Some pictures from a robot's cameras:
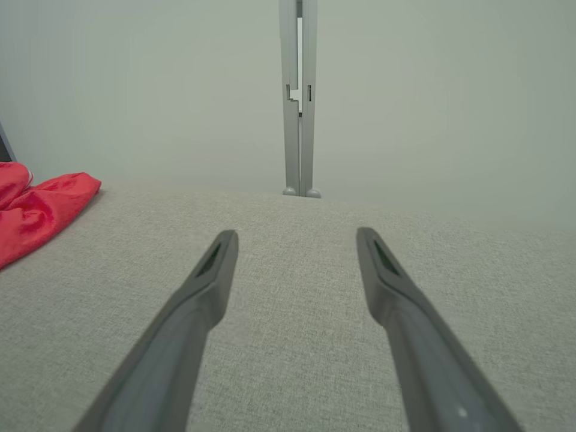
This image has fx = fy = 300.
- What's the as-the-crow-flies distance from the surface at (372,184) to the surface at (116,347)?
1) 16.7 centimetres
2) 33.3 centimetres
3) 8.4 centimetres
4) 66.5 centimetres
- 4
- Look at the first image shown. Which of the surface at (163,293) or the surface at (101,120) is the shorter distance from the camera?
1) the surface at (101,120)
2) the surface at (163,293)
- 2
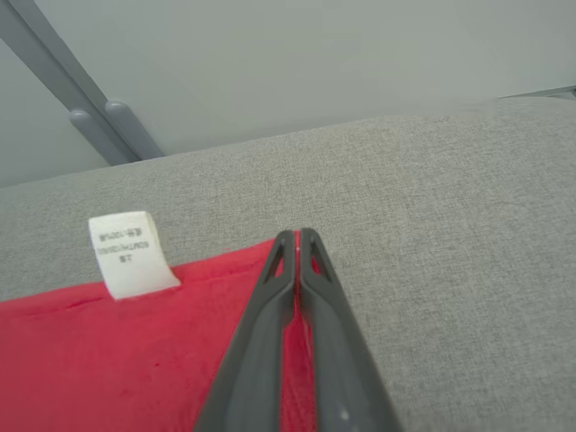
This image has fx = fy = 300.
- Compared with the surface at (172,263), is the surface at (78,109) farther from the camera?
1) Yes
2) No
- 1
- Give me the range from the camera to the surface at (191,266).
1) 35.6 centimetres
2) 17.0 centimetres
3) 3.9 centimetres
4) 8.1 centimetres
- 2
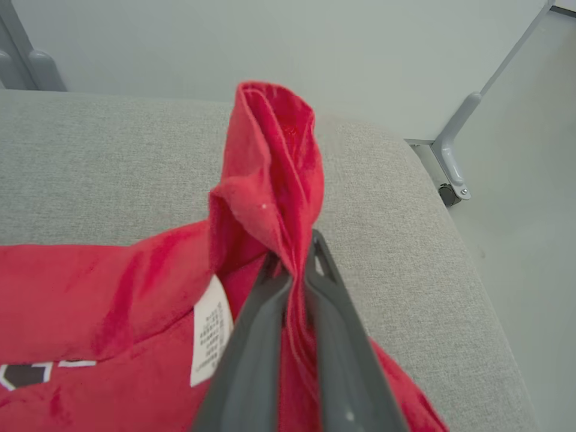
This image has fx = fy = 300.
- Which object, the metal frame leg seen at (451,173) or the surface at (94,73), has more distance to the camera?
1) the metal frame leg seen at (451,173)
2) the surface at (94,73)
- 1
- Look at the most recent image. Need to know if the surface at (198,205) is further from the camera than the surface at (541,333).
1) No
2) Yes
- 1
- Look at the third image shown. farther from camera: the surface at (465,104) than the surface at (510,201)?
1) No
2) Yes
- 1
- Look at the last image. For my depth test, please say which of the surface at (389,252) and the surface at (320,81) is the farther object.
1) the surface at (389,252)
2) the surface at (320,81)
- 2
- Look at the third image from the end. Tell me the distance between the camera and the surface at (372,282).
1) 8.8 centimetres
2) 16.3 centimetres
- 1
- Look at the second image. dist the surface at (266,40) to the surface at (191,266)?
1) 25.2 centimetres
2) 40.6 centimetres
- 2
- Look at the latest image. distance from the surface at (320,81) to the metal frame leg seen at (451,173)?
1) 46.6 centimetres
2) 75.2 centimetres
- 1
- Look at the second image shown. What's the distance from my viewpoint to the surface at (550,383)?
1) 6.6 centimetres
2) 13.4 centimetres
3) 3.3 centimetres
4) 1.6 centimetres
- 2
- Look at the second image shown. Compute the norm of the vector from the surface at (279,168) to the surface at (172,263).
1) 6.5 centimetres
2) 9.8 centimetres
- 2
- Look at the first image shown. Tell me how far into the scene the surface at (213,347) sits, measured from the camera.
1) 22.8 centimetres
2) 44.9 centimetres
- 1
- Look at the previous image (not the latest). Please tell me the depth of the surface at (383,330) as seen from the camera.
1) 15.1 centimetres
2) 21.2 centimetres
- 1
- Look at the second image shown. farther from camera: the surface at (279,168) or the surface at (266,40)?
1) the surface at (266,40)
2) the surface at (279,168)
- 1
